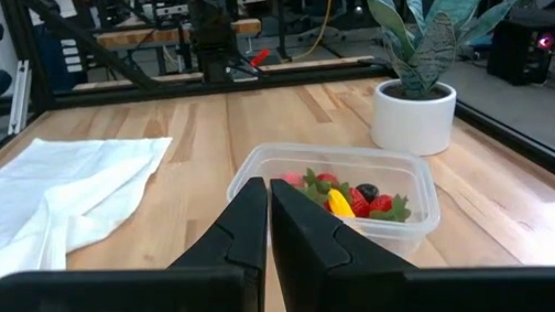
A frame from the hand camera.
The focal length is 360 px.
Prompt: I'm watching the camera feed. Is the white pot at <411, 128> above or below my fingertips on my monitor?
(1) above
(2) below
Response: (1) above

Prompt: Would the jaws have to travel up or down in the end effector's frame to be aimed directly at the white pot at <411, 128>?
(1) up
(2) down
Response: (2) down

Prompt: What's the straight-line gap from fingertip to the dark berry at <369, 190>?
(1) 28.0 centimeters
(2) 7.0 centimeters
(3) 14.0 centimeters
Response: (1) 28.0 centimeters

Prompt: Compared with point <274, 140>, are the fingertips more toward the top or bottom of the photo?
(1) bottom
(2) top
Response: (1) bottom

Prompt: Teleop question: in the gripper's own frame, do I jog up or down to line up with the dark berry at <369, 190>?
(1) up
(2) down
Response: (2) down

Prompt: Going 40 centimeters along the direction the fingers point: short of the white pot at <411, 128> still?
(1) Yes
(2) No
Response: (2) No

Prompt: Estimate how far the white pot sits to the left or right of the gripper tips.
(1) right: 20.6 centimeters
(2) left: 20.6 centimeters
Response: (1) right: 20.6 centimeters

